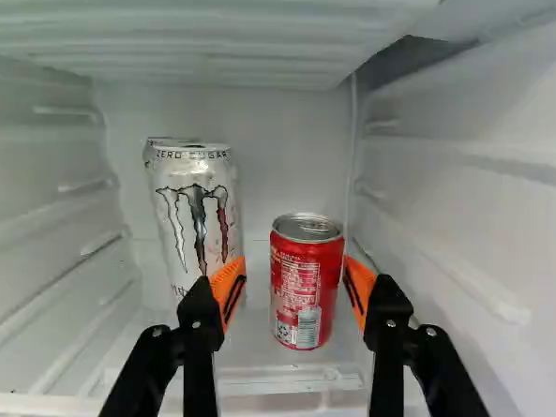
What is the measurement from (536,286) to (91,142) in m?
0.46

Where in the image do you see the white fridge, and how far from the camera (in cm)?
[489,205], 13.4 cm

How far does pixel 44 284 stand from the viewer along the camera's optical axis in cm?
25.1

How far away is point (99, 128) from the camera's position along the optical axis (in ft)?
1.08

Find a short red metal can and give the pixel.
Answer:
(297,290)

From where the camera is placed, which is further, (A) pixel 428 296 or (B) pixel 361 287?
(A) pixel 428 296

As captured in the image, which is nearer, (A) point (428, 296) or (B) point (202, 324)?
(B) point (202, 324)

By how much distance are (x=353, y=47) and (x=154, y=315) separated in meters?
0.49

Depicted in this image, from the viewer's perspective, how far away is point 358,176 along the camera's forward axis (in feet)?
1.15

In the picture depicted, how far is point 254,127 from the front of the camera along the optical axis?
34.1cm

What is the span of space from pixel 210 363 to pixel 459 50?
0.26 meters

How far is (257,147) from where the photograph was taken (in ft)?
1.15

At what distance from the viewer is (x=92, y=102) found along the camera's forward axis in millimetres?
322

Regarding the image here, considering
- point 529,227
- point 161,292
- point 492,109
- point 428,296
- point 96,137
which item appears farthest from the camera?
point 161,292

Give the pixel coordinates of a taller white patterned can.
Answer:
[197,209]

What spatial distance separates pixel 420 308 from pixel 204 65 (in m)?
0.30

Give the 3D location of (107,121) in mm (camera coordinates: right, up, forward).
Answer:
(-238, 121, 335)

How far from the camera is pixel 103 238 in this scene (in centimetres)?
33.6

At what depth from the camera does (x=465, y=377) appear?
0.08m

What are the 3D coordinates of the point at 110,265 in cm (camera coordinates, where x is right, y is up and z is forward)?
(-25.2, -8.7, 34.6)
